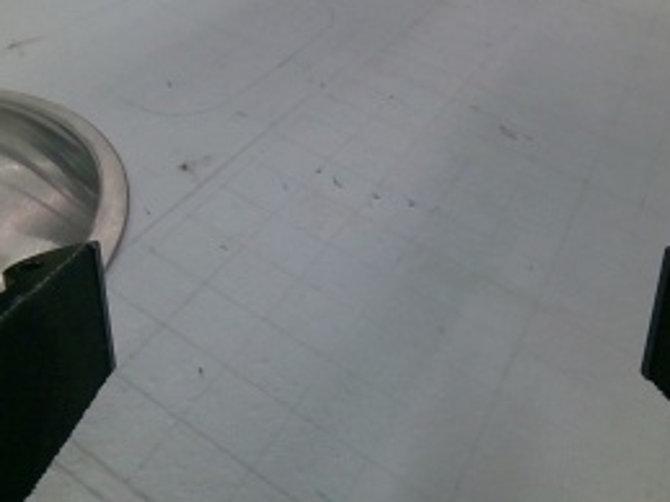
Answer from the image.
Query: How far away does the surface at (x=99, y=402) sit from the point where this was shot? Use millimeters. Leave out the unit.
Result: 149
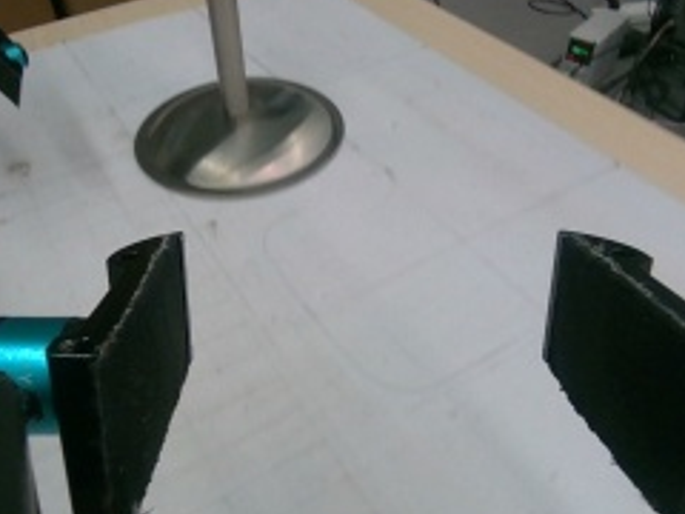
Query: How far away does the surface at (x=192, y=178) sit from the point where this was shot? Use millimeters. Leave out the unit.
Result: 399
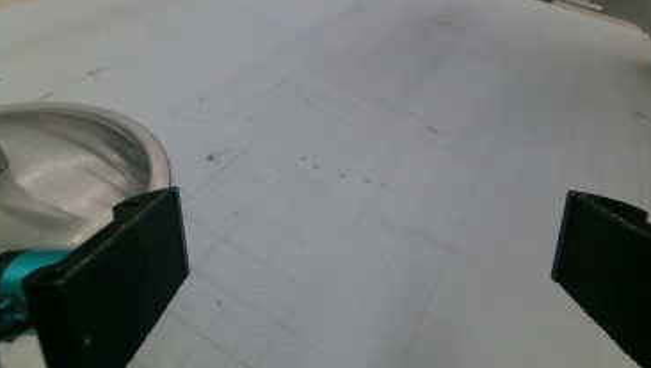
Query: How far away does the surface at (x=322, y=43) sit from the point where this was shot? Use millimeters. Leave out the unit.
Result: 347
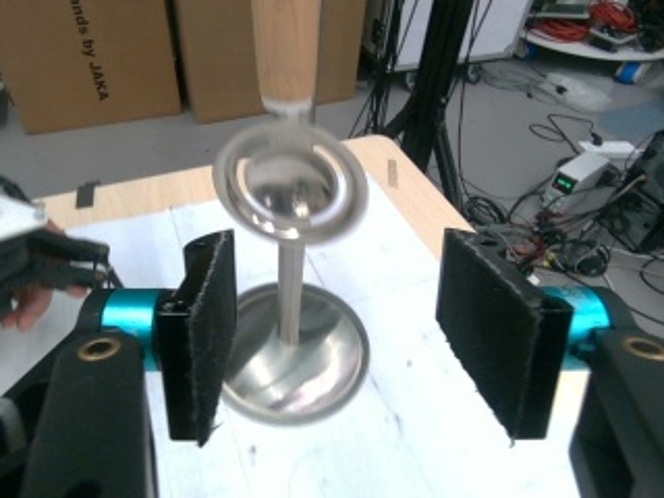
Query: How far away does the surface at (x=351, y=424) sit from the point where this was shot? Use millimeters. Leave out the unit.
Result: 362
